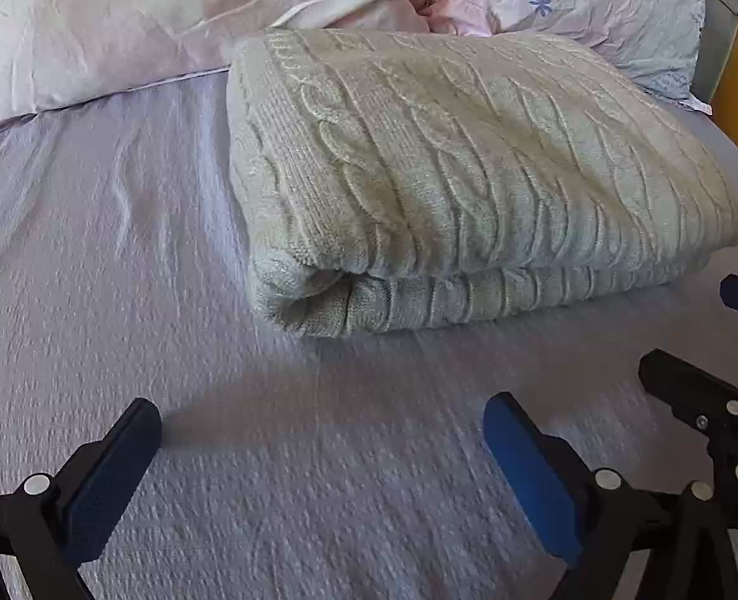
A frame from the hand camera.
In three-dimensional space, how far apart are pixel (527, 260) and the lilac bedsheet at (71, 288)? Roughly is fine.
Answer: ~167 mm
